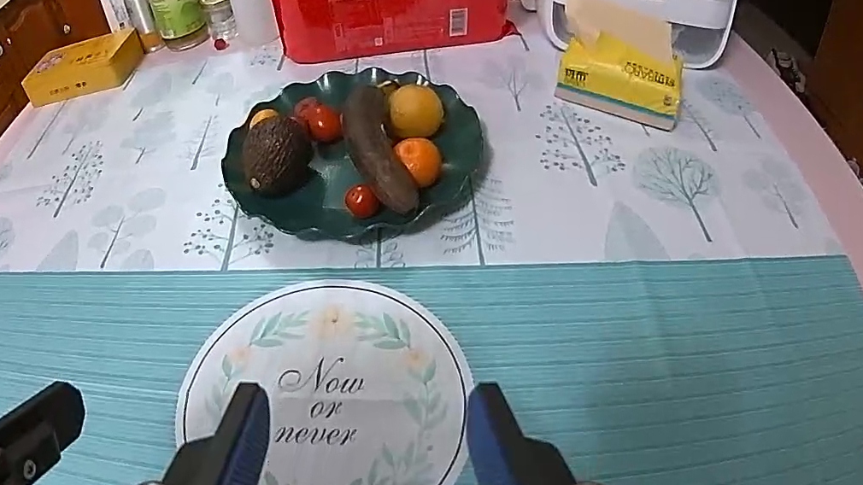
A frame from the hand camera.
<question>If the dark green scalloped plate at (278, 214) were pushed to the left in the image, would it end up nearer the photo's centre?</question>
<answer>no</answer>
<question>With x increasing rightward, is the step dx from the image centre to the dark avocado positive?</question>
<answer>no</answer>
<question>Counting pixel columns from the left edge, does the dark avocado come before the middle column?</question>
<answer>yes</answer>
